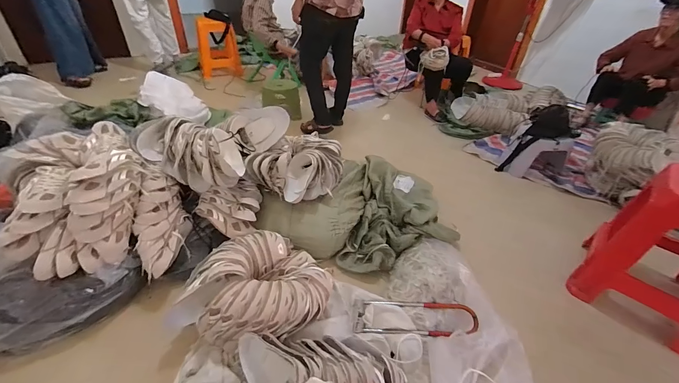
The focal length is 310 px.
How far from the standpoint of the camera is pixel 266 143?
1289 mm

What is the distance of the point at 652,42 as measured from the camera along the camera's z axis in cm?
167.4

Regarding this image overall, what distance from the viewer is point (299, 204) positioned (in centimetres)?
124.6

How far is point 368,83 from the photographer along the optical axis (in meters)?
2.617

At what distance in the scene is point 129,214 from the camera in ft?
3.308

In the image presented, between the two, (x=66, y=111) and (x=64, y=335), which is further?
(x=66, y=111)

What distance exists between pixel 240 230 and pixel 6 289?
0.640 metres

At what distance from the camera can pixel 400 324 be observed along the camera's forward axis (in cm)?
99.5

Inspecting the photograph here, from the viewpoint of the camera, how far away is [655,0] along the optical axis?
159.5 cm

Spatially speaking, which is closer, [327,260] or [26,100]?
[327,260]

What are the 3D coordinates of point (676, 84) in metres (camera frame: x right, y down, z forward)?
(1.752, -0.554, 1.612)

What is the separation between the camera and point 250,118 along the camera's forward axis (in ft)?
4.114

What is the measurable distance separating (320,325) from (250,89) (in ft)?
6.808

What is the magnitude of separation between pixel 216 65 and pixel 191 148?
67.61 inches

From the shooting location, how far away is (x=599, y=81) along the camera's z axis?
191.1 centimetres

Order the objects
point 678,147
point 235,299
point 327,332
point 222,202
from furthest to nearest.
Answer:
point 678,147, point 222,202, point 327,332, point 235,299

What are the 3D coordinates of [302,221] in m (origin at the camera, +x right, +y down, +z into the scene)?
(-0.141, 0.115, 1.176)

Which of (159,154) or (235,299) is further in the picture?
(159,154)

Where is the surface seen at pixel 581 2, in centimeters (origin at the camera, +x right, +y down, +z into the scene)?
(160.9, -125.0, 205.6)

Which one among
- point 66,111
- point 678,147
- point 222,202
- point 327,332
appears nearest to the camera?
point 327,332

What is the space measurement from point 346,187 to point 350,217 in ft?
0.455

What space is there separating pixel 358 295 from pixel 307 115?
1502 millimetres

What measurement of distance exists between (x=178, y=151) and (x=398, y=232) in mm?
882
